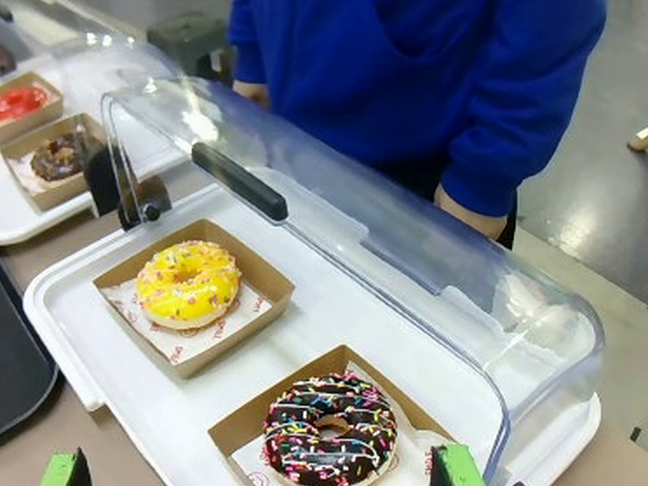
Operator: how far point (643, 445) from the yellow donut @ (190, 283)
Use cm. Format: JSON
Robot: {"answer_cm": 128.1}
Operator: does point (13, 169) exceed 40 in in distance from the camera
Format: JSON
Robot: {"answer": false}
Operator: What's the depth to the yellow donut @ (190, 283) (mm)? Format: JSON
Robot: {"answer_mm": 544}
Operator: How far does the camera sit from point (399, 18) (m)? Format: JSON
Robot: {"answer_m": 0.525}
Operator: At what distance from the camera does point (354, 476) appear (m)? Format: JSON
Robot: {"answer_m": 0.404}
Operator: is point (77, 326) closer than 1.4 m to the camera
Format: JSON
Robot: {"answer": true}
